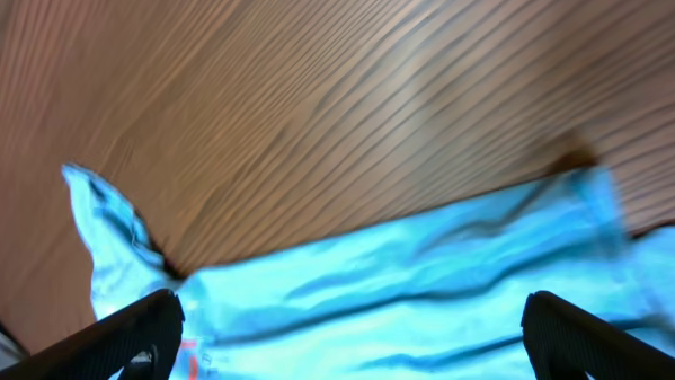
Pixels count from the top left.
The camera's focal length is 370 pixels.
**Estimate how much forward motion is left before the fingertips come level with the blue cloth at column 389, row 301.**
16.8 cm.

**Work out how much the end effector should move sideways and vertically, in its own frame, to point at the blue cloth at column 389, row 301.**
Right by 3.1 cm and down by 15.7 cm.

